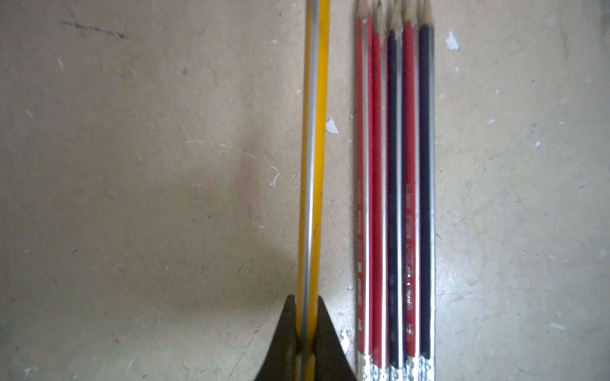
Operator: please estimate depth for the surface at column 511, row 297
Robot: Roughly 4.5 in
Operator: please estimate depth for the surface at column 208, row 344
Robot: Roughly 4.3 in
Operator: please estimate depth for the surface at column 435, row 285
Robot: Roughly 4.3 in
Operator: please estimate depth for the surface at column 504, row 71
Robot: Roughly 4.2 in
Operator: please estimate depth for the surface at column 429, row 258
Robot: Roughly 4.3 in
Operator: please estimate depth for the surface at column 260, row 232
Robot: Roughly 4.2 in
